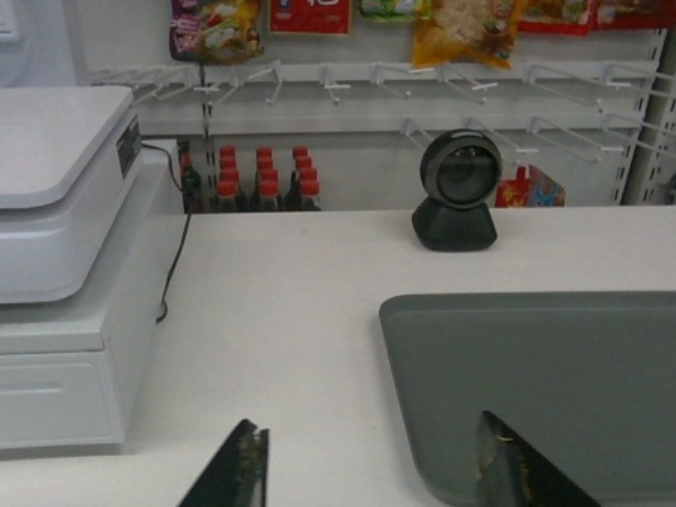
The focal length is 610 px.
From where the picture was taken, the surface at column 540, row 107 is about 124.5 centimetres away.
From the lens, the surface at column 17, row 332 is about 35.6 centimetres away.
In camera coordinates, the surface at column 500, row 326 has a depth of 56.9 centimetres.
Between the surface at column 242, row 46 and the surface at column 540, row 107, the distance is 59.4 centimetres.
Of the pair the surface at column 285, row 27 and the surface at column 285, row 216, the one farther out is the surface at column 285, row 27.
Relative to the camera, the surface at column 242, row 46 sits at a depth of 107.5 centimetres.
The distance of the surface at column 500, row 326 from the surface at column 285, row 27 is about 74.6 centimetres.
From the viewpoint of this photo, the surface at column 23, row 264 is 34.7 centimetres away.
